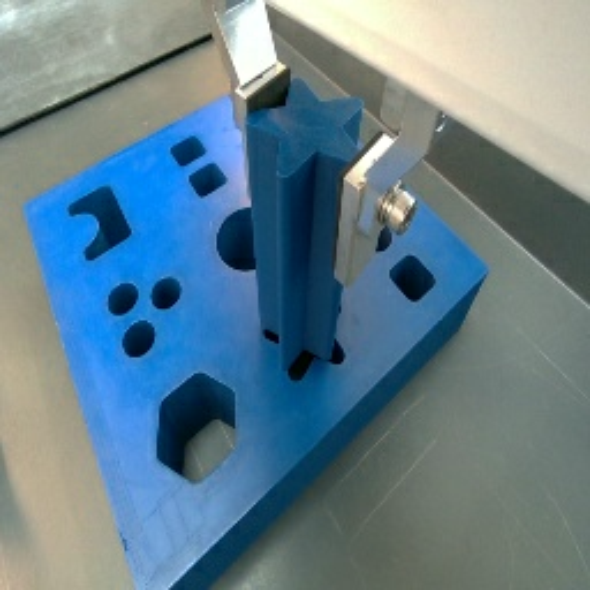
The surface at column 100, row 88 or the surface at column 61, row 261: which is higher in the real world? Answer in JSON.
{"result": "surface at column 61, row 261"}
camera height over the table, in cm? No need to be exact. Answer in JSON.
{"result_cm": 22}
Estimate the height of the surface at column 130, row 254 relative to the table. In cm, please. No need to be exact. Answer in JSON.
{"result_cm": 5}
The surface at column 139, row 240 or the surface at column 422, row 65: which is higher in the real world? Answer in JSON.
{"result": "surface at column 422, row 65"}
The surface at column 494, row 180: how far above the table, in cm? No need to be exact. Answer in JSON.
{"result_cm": 2}
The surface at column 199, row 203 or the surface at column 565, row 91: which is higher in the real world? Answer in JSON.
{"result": "surface at column 565, row 91"}
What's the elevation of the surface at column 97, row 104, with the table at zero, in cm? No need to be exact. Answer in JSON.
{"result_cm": 0}
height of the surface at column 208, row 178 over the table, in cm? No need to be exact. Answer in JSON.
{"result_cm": 4}
